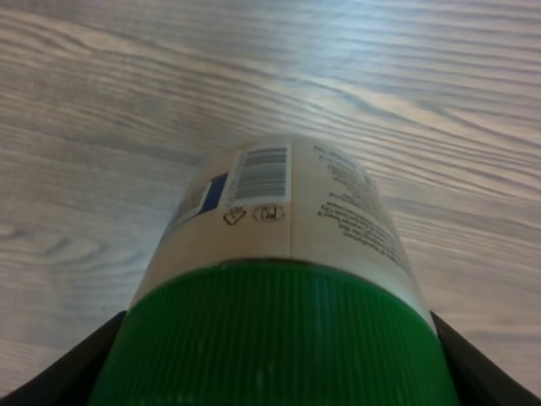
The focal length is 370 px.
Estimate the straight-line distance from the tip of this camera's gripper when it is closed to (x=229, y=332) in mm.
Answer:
46

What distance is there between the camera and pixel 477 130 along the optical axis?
0.28m

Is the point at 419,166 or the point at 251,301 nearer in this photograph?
the point at 251,301

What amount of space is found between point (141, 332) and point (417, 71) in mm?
259

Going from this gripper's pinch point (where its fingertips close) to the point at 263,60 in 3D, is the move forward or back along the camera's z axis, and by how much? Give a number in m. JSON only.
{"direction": "forward", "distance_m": 0.155}

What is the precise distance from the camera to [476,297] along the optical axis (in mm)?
330

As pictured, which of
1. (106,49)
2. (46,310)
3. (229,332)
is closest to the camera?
(229,332)

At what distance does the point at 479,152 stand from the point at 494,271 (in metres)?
0.11

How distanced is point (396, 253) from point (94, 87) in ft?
0.81

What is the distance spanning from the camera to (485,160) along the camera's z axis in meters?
0.28

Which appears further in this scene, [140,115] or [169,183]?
[169,183]

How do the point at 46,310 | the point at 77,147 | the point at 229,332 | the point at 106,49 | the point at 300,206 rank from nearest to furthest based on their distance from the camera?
the point at 229,332
the point at 300,206
the point at 106,49
the point at 77,147
the point at 46,310

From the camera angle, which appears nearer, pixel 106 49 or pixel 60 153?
pixel 106 49

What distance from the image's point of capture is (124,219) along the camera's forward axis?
0.29 meters

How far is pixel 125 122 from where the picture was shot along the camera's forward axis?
0.26 m

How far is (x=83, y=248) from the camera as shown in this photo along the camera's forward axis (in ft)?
0.97

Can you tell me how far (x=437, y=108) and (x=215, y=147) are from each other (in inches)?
6.40

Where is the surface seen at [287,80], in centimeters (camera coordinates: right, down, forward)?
(1.2, -8.5, 25.6)

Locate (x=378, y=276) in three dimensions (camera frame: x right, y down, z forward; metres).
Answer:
(0.019, 0.013, 0.066)

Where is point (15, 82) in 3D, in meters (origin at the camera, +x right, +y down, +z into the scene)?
(-0.180, -0.085, 0.246)

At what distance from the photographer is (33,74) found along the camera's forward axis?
24.5cm

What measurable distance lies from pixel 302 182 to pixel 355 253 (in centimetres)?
2.2

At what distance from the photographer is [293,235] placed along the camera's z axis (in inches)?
2.62

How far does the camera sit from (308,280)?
2.29 inches

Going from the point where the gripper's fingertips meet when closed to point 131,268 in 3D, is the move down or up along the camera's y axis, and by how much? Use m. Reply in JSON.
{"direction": "down", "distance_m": 0.022}

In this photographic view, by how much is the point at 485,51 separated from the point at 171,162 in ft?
0.76

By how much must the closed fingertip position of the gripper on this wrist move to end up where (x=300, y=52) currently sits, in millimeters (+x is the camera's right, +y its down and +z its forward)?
(26, -136, 154)
